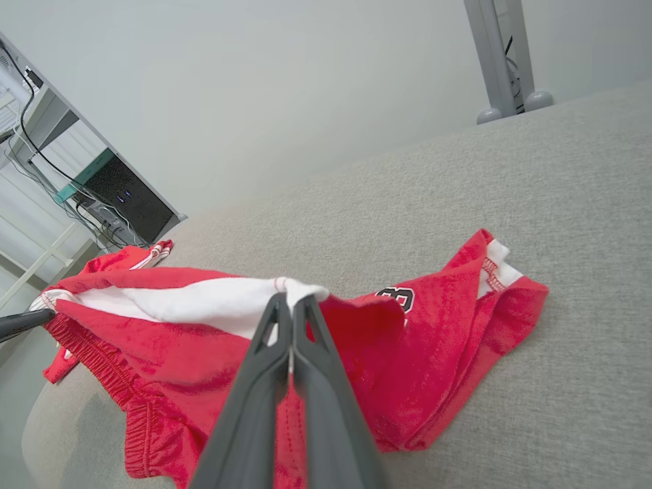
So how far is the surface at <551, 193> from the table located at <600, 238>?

Approximately 56 millimetres.

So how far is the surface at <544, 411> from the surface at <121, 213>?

Approximately 1648 millimetres.

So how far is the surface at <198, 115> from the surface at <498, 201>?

Approximately 736 millimetres.

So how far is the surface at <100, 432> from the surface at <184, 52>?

Approximately 707 millimetres.

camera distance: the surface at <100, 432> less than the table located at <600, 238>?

No.

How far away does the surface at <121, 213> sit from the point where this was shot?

Approximately 1421 millimetres.

